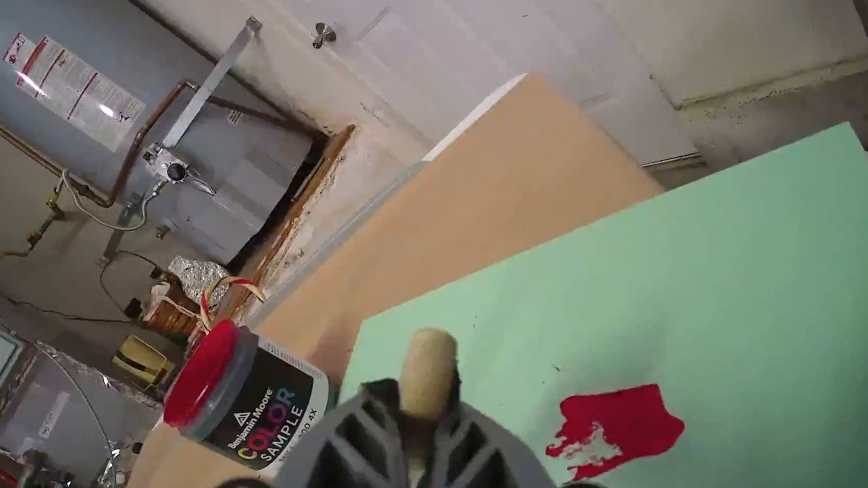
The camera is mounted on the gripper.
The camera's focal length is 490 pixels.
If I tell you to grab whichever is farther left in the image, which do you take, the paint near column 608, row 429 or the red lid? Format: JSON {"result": "the red lid"}
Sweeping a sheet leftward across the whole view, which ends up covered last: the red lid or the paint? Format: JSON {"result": "the red lid"}
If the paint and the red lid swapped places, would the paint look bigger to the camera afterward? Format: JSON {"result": "no"}
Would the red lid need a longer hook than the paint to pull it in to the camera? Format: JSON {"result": "yes"}
